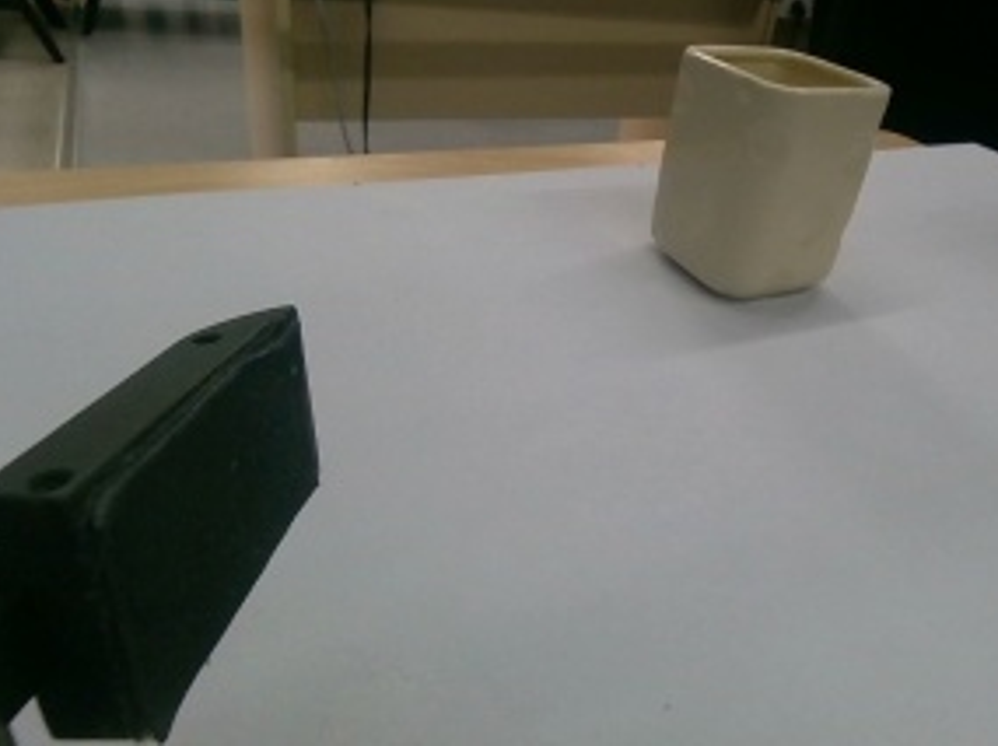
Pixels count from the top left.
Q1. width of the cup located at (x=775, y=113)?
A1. Approximately 9.6 centimetres.

